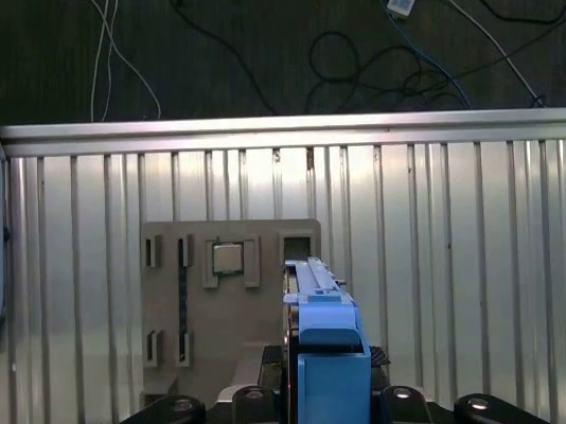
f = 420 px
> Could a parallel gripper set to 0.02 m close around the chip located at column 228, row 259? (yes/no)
No.
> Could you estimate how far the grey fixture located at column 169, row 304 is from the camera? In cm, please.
Roughly 48.4 cm.
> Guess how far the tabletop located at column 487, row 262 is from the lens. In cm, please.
Roughly 49.9 cm.
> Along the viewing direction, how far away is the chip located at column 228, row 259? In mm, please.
Roughly 477 mm.
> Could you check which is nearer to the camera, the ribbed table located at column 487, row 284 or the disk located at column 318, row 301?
The disk.
